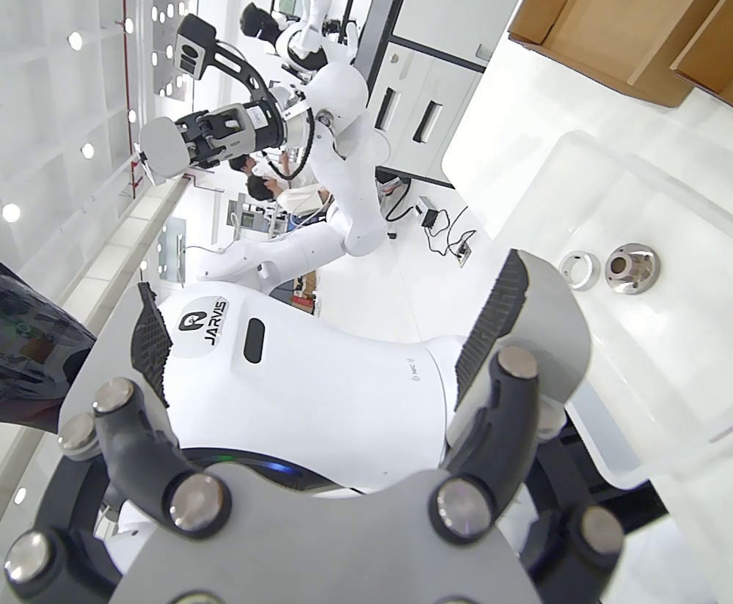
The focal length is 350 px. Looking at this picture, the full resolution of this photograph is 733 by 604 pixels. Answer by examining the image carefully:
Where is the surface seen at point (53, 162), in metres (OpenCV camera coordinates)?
(-3.594, -1.578, 3.491)

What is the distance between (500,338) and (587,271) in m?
0.432

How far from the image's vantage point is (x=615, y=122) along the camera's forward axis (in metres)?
0.428

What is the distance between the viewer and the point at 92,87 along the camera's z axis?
369.1 cm

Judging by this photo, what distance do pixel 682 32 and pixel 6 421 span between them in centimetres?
85.2

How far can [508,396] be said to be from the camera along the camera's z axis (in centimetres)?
7.3

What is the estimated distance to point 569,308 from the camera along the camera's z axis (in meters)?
0.085

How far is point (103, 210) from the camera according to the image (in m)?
4.522

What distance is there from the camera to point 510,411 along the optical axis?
0.235ft

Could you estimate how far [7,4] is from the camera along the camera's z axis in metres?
2.332

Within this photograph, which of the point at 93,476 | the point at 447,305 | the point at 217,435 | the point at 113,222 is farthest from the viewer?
the point at 113,222

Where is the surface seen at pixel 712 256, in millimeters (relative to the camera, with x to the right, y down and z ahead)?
(317, -41, 324)

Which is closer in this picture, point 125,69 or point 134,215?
point 125,69

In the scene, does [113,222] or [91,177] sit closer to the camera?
[91,177]

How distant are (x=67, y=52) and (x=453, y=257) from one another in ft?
15.132

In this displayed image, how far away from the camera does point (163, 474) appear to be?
0.061 metres

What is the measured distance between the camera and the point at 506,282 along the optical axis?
0.312 feet

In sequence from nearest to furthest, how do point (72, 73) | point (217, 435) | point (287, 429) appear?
point (217, 435), point (287, 429), point (72, 73)

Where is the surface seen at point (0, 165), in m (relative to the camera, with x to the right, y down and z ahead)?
(-3.551, -1.298, 2.849)

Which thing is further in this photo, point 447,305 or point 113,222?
point 113,222

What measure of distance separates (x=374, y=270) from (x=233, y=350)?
9.770ft

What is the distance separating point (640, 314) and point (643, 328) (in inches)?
0.56

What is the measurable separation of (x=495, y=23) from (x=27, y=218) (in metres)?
4.793
